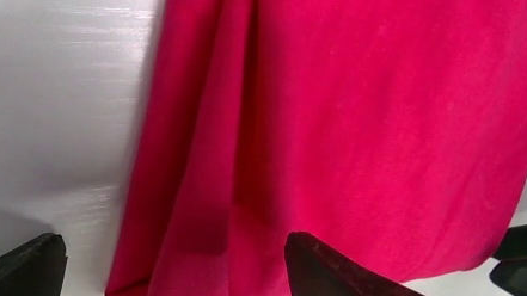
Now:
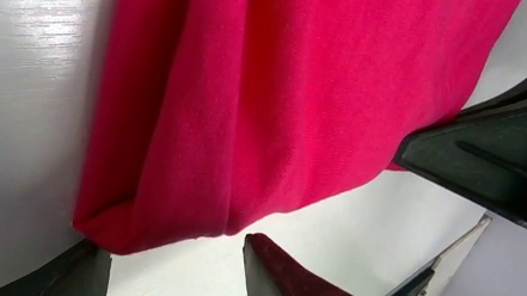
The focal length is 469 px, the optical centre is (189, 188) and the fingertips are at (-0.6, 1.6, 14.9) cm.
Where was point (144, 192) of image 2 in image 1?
[157, 276]
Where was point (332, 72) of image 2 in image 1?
[329, 189]
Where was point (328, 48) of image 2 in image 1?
[320, 170]
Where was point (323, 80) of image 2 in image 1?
[319, 195]
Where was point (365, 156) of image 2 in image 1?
[381, 260]
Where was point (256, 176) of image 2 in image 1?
[254, 273]
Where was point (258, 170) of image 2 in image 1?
[257, 268]
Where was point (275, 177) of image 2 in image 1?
[272, 275]
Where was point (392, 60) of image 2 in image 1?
[395, 179]
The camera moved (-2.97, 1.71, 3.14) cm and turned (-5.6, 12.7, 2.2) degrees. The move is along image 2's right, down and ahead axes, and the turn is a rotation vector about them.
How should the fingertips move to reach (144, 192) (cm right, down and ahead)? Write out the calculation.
In image 1: (157, 276)
Lens distortion: small
Corrected for the turn = (157, 276) rotated by (5.6, -12.7, -2.2) degrees = (53, 235)
Parallax in x = 53 - 144 = -91 px
Pixels from centre = 53 - 189 = -136 px
Depth = (focal length * move right - pixels from centre * move ahead) / parallax = (469 * (-2.97) - (-136) * 3.14) / (-91) = (-1392.93 - (-427.04)) / (-91) = -965.89 / (-91) = 10.6 cm
Right of the camera = (x - centre x) * depth / focal length = (144 - 189) * 10.6 / 469 = -1.0 cm
Down from the camera = (y - centre y) * depth / focal length = (192 - 188) * 10.6 / 469 = 0.1 cm
Offset = (right, down, depth) - fingertips = (-1.0, 0.1, 10.6) - (-0.6, 1.6, 14.9) = (-0.4, -1.5, -4.3) cm
Is that point where the fingertips would close? no
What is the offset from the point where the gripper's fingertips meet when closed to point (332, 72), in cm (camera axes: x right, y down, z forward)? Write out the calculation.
In image 1: (329, 189)
Lens distortion: small
Corrected for the turn = (329, 189) rotated by (5.6, -12.7, -2.2) degrees = (221, 140)
Parallax in x = 221 - 332 = -111 px
Pixels from centre = 221 - 189 = 32 px
Depth = (focal length * move right - pixels from centre * move ahead) / parallax = (469 * (-2.97) - 32 * 3.14) / (-111) = (-1392.93 - 100.48) / (-111) = -1493.41 / (-111) = 13.5 cm
Right of the camera = (x - centre x) * depth / focal length = (332 - 189) * 13.5 / 469 = 4.1 cm
Down from the camera = (y - centre y) * depth / focal length = (72 - 188) * 13.5 / 469 = -3.3 cm
Offset = (right, down, depth) - fingertips = (4.1, -3.3, 13.5) - (-0.6, 1.6, 14.9) = (4.7, -4.9, -1.4) cm
Is that point where the fingertips would close? no
